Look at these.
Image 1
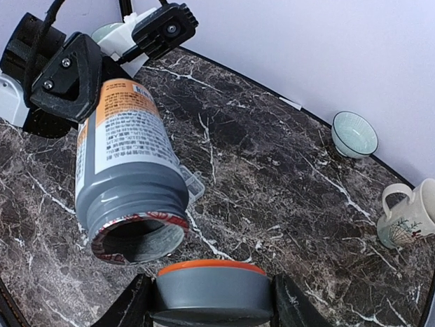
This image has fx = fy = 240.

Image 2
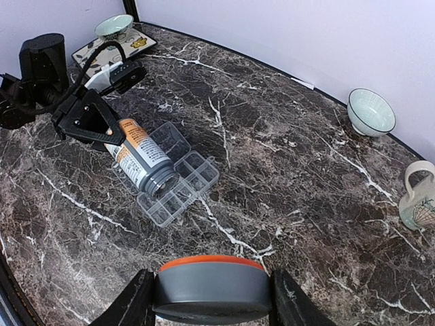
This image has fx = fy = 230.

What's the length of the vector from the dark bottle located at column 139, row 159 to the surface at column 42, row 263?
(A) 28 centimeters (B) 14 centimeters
A
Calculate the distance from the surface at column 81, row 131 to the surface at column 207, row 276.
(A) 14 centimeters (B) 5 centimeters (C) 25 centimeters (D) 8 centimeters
C
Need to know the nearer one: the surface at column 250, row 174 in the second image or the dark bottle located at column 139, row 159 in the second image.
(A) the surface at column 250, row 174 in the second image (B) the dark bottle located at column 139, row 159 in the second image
B
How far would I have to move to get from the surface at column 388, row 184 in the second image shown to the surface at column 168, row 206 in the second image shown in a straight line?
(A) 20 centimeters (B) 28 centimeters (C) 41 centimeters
C
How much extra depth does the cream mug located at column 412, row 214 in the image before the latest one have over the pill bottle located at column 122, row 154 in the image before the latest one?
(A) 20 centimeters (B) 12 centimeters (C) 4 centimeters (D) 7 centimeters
A
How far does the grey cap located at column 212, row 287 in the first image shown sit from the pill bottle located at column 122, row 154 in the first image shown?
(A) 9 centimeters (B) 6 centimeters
B
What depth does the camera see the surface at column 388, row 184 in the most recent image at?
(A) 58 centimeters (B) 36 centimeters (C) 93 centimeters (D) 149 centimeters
B
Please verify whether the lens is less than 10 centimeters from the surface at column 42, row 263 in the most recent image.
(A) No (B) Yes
A
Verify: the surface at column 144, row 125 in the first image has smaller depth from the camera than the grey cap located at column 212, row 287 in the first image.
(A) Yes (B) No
B
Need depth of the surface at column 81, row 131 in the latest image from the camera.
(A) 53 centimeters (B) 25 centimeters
B
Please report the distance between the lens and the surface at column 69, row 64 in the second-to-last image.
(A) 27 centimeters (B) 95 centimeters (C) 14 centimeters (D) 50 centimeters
C
